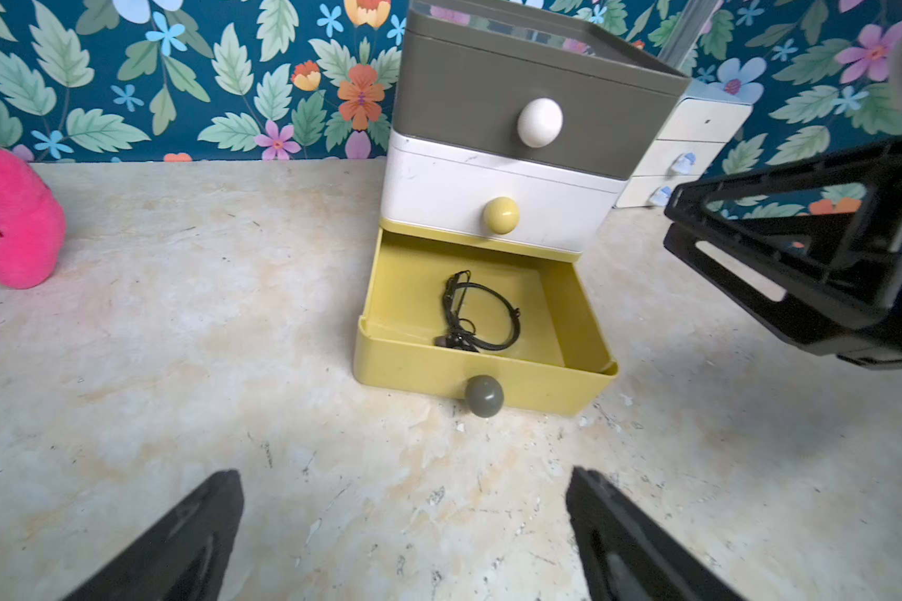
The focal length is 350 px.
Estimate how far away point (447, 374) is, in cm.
26.5
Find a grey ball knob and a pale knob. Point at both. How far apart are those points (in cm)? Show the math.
Grey ball knob: pixel (486, 397), depth ≈ 24.9 cm
Pale knob: pixel (541, 118), depth ≈ 23.2 cm
Difference across the image ≈ 18.1 cm
Depth difference = 24.9 - 23.2 = 1.7 cm
Distance = sqrt(difference across the image^2 + depth difference^2) = sqrt(18.1^2 + 1.7^2) = 18.2 cm
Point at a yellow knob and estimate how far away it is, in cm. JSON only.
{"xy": [499, 210], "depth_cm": 28.2}
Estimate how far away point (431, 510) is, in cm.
23.2
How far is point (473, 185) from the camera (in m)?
0.283
